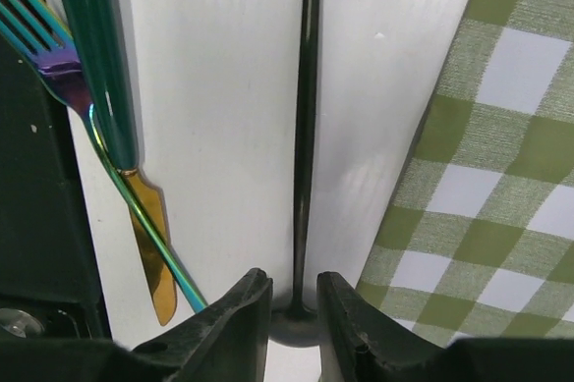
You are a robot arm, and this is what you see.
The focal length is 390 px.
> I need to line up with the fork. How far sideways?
left 8.9 cm
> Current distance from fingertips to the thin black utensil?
roughly 6.3 cm
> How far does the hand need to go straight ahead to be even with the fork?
roughly 5.7 cm
